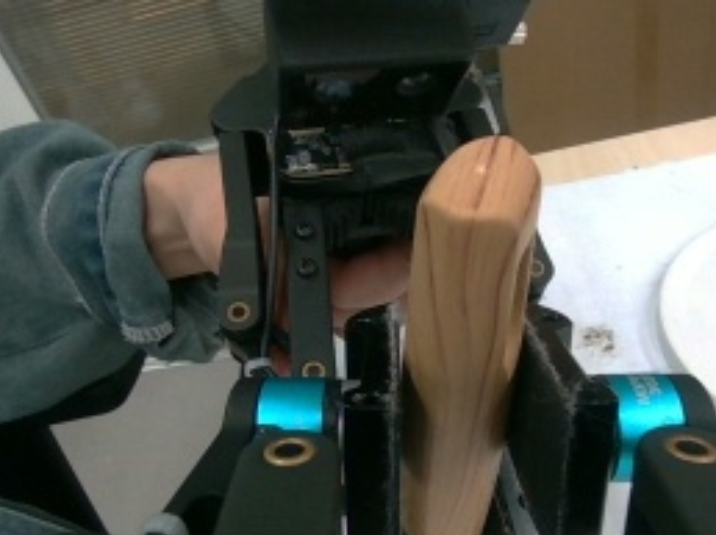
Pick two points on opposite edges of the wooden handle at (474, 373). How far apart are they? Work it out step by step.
Physical span: about 1.5 cm
Endpoints: (406, 365), (511, 378)
Apparent span = sqrt((511 - 406)^2 + (378 - 365)^2) = 106 px
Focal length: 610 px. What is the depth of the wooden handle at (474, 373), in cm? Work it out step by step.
Depth = focal length * physical span / apparent span = 610 * 1.5 / 106 = 8.6 cm
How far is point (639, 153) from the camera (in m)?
0.483
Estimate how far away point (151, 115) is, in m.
2.279
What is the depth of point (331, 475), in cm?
6.5
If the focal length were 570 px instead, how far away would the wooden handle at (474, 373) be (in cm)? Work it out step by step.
Depth = focal length * physical span / apparent span = 570 * 1.5 / 106 = 8.1 cm
